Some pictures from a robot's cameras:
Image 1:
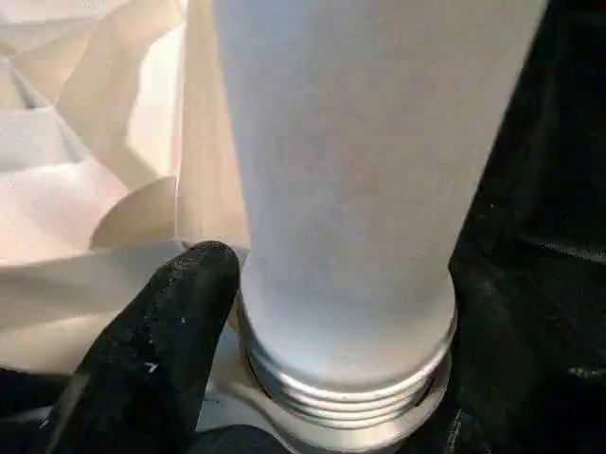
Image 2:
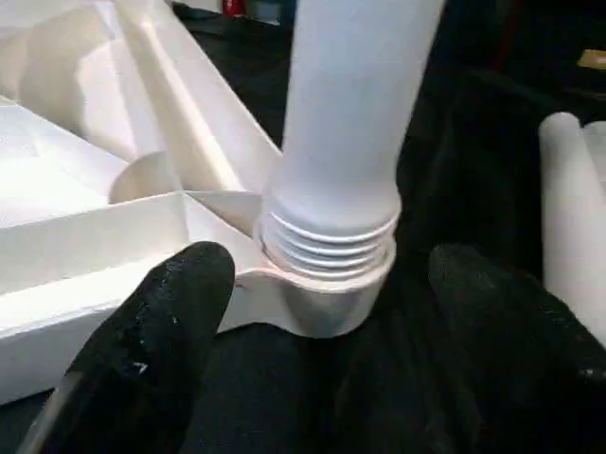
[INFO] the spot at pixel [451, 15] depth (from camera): 51.5 centimeters.
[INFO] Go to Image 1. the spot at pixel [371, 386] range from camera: 8.1 centimeters.
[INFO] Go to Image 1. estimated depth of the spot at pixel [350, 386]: 8.1 centimeters.
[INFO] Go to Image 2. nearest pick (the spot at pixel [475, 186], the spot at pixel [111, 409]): The spot at pixel [111, 409].
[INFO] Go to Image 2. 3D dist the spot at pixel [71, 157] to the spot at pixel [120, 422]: 19.0 centimeters.
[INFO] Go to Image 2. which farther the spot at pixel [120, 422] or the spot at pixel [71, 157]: The spot at pixel [71, 157].
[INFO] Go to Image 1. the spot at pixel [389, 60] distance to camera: 4.2 centimeters.
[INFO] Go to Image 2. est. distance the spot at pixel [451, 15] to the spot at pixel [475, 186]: 39.1 centimeters.
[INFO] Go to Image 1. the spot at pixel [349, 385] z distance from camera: 8.1 centimeters.
